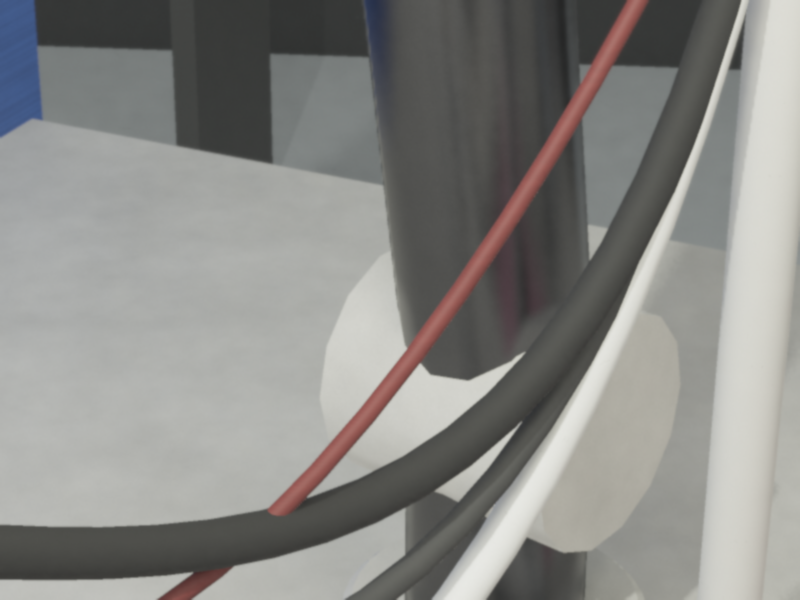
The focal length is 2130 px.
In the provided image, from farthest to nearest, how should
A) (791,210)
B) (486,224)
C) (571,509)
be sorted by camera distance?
(571,509) > (486,224) > (791,210)

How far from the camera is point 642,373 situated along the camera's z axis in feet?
2.612

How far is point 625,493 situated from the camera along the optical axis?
814mm

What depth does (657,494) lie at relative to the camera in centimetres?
100.0

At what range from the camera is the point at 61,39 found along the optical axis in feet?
12.441

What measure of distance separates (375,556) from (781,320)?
291mm

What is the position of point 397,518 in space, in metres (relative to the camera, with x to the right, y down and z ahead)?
(-0.001, 0.101, 0.981)

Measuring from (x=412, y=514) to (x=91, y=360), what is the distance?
33.3 cm

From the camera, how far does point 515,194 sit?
1.820ft

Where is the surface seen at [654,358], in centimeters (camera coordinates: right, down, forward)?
(9.6, 2.2, 80.0)

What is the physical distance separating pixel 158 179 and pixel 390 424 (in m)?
0.563

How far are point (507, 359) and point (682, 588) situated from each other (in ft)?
0.699

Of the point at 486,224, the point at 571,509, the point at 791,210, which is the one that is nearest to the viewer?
the point at 791,210

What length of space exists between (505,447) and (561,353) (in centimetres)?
3.1

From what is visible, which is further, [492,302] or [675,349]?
[675,349]

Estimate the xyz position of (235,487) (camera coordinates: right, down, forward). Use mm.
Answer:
(-78, 88, 1004)

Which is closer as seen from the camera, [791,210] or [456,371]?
[791,210]

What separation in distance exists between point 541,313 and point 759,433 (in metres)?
0.120

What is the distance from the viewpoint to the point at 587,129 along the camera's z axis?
3.467m

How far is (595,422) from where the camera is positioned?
0.778 meters

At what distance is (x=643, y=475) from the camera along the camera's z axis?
32.35 inches

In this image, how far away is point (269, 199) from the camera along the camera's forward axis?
4.263 feet
